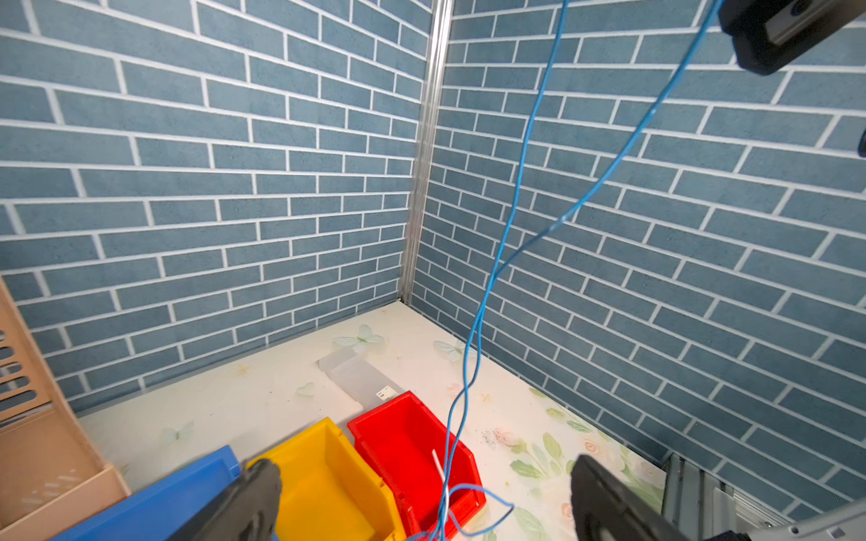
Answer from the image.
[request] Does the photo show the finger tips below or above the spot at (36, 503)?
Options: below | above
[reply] above
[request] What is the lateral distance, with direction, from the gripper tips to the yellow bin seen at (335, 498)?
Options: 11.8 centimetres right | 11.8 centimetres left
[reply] 11.8 centimetres left
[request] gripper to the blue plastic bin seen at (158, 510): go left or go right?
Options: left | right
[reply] left
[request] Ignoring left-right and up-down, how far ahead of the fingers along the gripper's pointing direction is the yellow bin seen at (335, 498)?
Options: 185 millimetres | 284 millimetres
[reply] 185 millimetres
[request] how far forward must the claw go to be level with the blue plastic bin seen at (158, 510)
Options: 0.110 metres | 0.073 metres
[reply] 0.110 metres
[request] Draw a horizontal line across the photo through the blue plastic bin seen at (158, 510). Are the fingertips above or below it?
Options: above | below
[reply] above
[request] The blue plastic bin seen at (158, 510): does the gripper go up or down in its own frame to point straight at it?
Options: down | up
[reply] down
